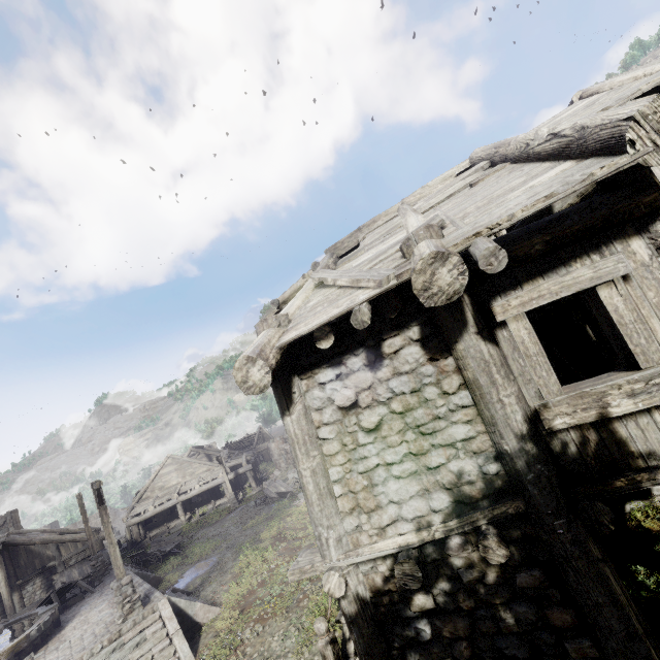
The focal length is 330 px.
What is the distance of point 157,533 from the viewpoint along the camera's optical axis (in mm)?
29922

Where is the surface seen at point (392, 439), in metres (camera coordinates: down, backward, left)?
(1.41, -4.25, -0.80)

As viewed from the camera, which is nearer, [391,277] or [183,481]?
[391,277]

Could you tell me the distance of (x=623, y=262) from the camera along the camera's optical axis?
11.3ft

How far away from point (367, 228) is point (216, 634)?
46.4 feet

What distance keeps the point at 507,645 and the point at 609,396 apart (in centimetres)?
290

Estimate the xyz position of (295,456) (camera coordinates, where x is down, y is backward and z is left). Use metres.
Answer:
(1.77, -4.63, 0.48)

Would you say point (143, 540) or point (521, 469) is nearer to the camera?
point (521, 469)

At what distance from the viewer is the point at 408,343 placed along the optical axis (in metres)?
4.23

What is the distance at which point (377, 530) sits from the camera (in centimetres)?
420

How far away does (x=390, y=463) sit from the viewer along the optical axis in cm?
423

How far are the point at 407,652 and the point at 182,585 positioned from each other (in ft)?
58.2

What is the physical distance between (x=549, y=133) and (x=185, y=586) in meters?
22.0

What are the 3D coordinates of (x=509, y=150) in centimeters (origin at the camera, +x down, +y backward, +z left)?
(-315, -578, -315)

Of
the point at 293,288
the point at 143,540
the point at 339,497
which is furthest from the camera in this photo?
the point at 143,540

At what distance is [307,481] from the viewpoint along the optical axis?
450 cm

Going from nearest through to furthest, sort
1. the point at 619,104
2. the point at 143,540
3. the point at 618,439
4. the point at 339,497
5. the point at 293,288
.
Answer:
the point at 618,439, the point at 339,497, the point at 619,104, the point at 293,288, the point at 143,540

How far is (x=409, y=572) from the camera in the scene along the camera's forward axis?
371 centimetres

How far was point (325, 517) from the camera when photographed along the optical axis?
14.4ft

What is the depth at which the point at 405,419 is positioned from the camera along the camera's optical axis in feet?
13.8

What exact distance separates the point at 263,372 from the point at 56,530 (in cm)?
3619

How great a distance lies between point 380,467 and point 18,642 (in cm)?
1657

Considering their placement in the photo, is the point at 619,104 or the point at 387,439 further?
the point at 619,104
